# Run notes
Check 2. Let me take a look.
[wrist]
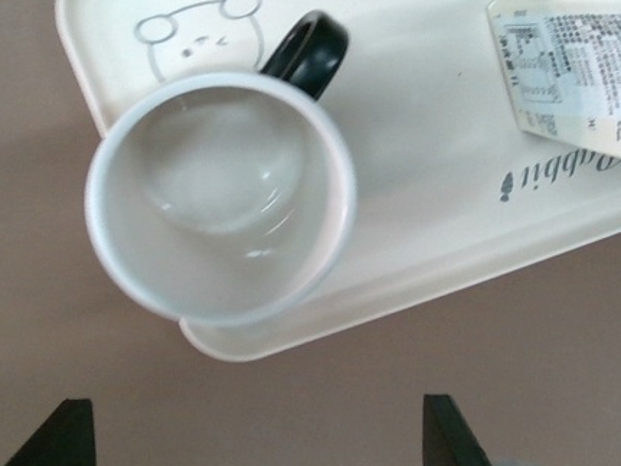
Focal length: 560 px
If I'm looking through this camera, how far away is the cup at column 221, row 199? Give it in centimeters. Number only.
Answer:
28.6
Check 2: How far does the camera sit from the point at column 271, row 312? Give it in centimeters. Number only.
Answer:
21.6
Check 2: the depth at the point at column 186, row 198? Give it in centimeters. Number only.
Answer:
28.3
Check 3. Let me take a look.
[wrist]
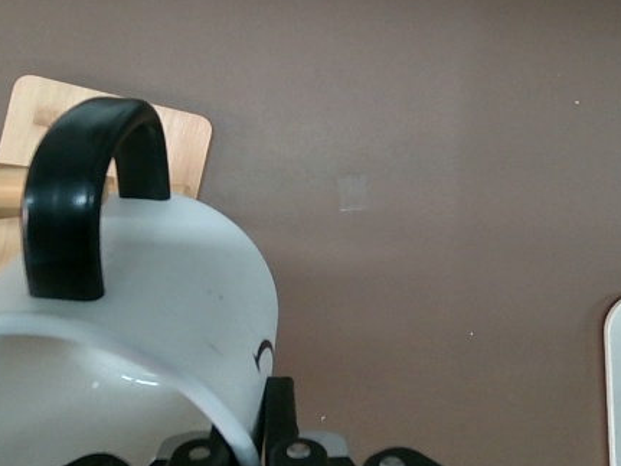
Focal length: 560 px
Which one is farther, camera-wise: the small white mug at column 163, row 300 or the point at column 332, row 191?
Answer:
point at column 332, row 191
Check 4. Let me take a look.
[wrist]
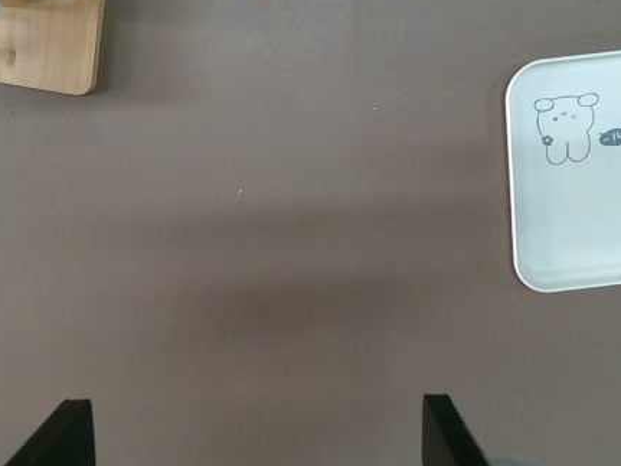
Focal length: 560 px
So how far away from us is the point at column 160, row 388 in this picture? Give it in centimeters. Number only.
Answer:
57.1
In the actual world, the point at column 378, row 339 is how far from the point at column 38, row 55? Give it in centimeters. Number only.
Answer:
41.4
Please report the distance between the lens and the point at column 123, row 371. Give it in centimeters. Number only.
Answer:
56.5
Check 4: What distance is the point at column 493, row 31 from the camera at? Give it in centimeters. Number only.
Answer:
49.3
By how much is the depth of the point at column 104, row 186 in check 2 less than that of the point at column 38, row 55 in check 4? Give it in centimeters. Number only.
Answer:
28.7
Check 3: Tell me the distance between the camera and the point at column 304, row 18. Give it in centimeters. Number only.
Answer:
45.8
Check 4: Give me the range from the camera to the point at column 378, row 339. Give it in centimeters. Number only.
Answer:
56.3
